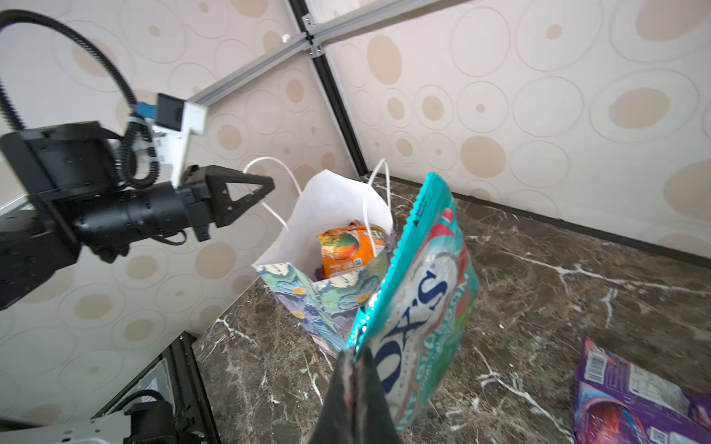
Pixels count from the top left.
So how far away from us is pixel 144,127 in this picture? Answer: 0.266 meters
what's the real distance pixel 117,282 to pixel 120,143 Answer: 0.476 meters
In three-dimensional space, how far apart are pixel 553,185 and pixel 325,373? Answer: 0.574 meters
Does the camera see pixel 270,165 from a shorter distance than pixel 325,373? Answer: no
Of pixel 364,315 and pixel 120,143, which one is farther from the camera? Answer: pixel 120,143
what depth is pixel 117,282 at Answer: 0.561 meters
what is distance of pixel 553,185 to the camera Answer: 0.509 meters
